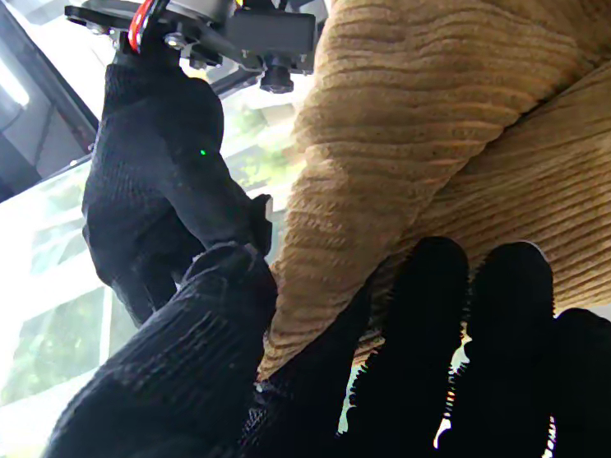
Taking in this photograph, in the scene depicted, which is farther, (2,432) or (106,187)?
(2,432)

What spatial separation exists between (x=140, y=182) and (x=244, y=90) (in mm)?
1046

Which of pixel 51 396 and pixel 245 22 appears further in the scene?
pixel 51 396

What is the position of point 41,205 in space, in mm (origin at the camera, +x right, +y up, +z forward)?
(-590, 52, 1052)

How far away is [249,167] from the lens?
0.984 meters

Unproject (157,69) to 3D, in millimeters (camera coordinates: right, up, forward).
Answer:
(-67, 73, 214)

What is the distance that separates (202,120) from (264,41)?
4.7 cm

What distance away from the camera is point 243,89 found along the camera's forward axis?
46.86 inches

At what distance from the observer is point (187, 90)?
21.4 cm

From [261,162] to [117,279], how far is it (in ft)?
2.594

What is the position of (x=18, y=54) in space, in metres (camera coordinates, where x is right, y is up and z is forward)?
(-2.299, 1.399, 3.819)

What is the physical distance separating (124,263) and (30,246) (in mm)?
873

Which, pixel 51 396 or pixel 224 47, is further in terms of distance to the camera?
pixel 51 396

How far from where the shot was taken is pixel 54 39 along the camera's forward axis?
10.131 ft

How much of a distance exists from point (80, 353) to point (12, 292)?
0.858 feet

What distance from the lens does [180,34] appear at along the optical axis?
0.688ft

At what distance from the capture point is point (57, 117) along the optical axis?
4.087 meters

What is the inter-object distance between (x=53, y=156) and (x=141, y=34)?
408.7 centimetres

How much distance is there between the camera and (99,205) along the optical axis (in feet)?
0.654

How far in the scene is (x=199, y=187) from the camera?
7.12 inches

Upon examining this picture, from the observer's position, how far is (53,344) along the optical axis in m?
0.714
